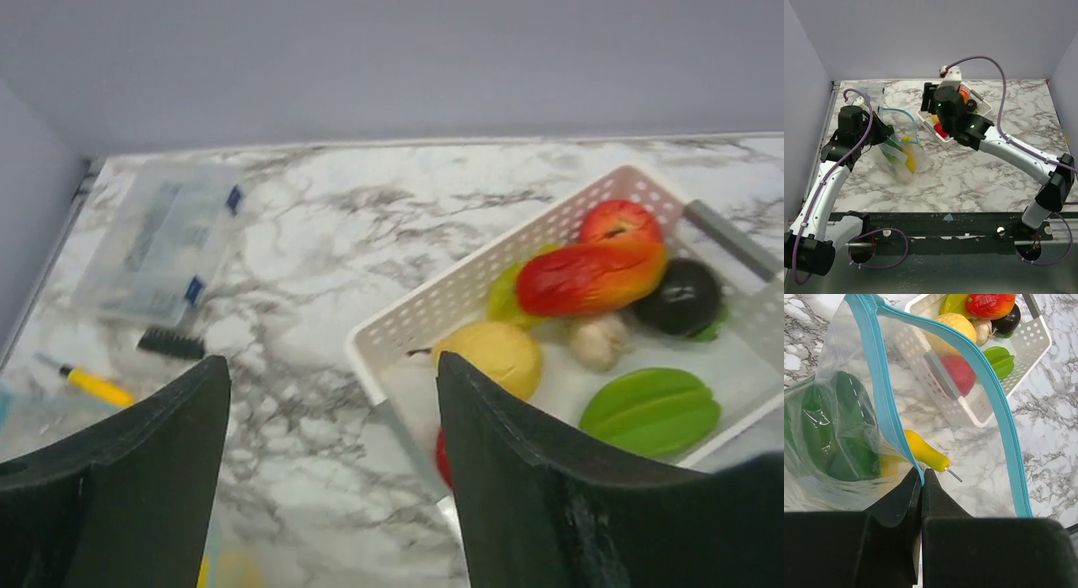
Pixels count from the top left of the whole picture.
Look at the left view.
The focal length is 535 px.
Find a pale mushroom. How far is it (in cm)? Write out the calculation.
Position in the image: (594, 334)
Edges: (593, 316), (604, 371)
Size in pixels = sqrt((604 - 593)**2 + (371 - 316)**2) = 56 px
Real size ~ 4.5 cm
Distance from the camera = focal length * real size / size in pixels = 535 * 4.5 / 56 = 43.0 cm
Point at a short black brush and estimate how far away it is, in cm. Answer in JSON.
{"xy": [162, 342], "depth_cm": 55.4}
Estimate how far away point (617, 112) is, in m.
0.543
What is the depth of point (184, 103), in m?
0.638
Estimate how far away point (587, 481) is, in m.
0.061
